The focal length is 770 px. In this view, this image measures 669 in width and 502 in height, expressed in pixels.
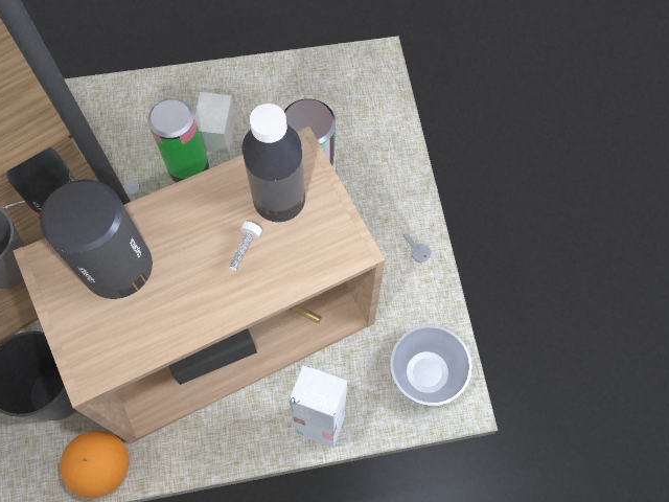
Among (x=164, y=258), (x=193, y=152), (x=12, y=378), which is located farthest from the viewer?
(x=193, y=152)

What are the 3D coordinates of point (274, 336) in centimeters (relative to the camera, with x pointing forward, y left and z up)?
(93.1, 7.2, -10.3)

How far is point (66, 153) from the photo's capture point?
1.027m

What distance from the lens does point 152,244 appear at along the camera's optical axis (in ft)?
2.477

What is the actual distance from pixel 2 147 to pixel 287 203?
0.849 ft

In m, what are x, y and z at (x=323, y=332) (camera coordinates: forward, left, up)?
(0.933, 0.013, -0.098)

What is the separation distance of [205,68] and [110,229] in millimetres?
520

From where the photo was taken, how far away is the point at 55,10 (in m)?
1.907

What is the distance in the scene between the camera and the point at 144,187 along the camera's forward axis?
101.7cm

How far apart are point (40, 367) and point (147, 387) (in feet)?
0.412

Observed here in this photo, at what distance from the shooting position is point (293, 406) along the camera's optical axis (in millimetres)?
733

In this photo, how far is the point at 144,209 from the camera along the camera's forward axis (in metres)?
0.769

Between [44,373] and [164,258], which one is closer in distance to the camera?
[164,258]

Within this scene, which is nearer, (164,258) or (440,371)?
(164,258)

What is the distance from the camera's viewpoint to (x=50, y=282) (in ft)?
2.427

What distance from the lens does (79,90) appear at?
1.074m

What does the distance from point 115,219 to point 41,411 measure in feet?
0.946

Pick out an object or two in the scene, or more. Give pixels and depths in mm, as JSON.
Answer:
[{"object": "block", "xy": [215, 121], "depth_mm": 997}, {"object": "can", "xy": [178, 138], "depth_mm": 902}, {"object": "cup", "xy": [25, 379], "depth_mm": 896}]
